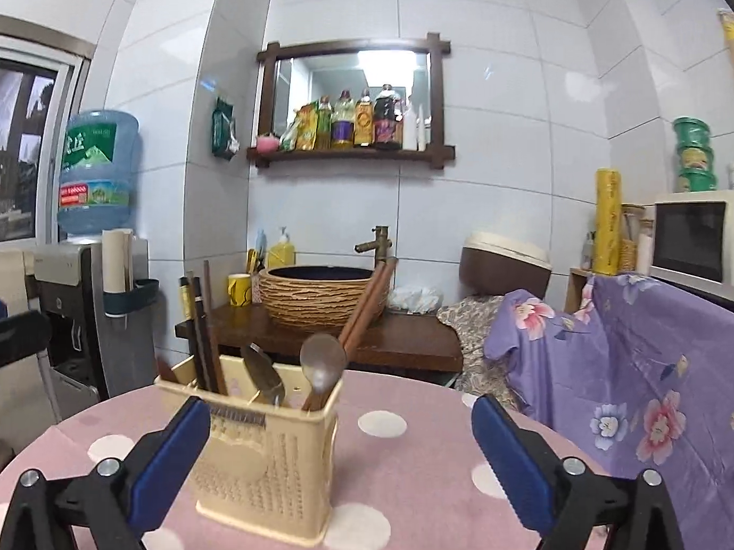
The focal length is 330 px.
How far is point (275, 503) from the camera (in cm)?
23.2
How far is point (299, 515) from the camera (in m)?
0.23
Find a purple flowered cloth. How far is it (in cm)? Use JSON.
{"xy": [589, 384], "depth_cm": 63.7}
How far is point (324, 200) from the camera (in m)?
1.18
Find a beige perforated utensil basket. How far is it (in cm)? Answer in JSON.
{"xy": [261, 473], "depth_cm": 22.3}
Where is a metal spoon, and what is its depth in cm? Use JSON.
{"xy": [323, 356], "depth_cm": 24.5}
